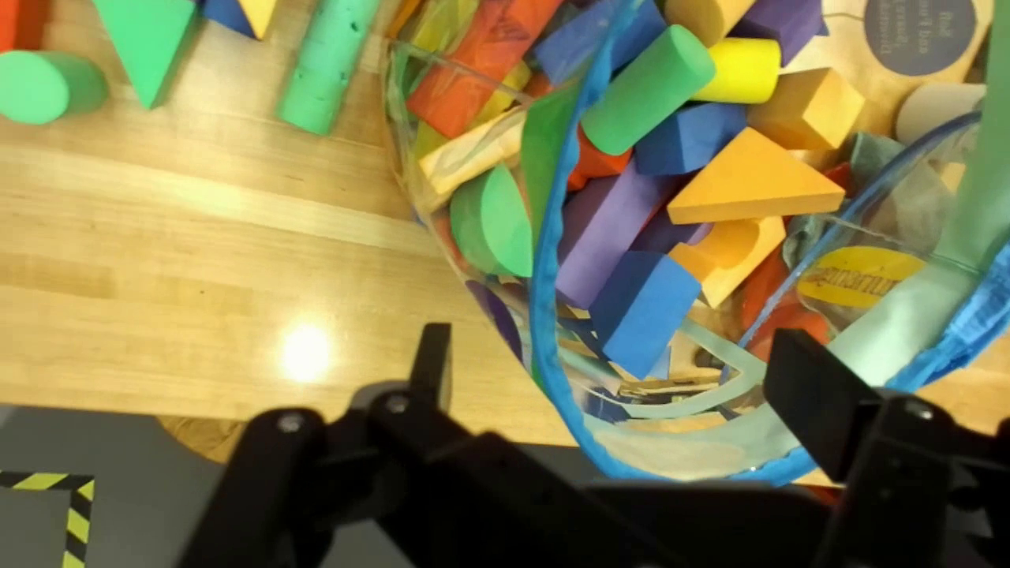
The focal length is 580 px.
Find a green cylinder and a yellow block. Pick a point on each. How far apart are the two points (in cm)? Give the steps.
Green cylinder: at (647, 91), depth ≈ 32.1 cm
Yellow block: at (743, 71), depth ≈ 34.8 cm
Offset across the image ≈ 6.8 cm
Depth offset = 34.8 - 32.1 = 2.7 cm
Straight-line distance = √(offset across the image² + depth offset²) = √(6.8² + 2.7²) = 7.3 cm
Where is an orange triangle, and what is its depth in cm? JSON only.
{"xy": [754, 181], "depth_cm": 36.0}
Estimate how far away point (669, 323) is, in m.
0.36
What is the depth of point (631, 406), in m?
0.33
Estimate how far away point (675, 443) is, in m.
0.30
